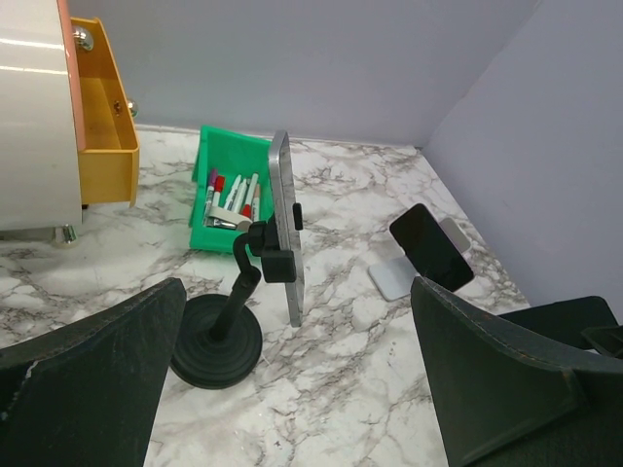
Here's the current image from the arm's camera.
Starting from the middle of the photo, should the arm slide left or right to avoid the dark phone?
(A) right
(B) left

B

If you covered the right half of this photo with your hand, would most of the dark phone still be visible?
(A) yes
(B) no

B

